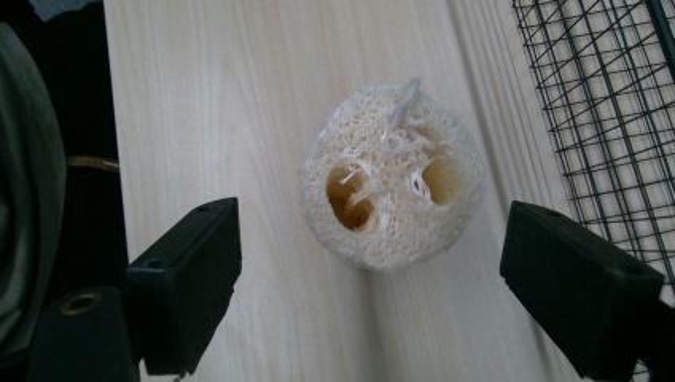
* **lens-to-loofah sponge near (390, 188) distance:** 111 mm
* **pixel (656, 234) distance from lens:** 185 mm
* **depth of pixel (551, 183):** 191 mm
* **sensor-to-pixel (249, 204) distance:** 194 mm
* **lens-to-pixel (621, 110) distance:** 196 mm
